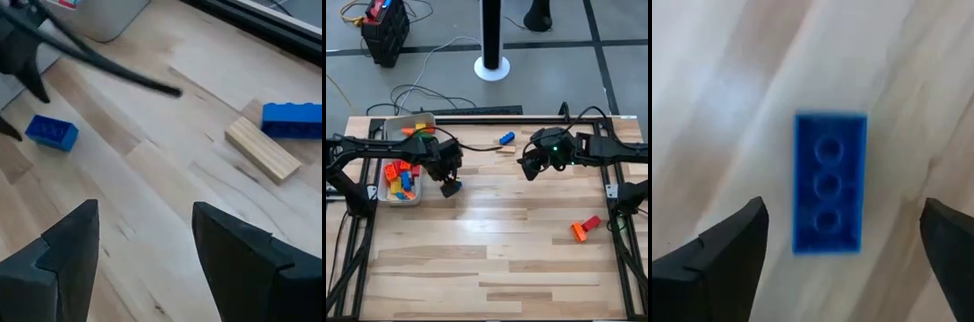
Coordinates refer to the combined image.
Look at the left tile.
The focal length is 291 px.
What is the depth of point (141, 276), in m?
0.285
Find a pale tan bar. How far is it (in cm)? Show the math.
Location: (262, 149)
Opposite edges: (231, 124), (290, 175)
Size in the image = sqrt((290 - 231)^2 + (175 - 124)^2) = 78 px
Real size ≈ 7.5 cm
Depth = focal length * real size / size in the image = 291 * 7.5 / 78 = 28.0 cm
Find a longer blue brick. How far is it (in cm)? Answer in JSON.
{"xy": [301, 120], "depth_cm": 26.6}
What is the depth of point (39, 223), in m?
0.346
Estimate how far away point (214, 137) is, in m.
0.321
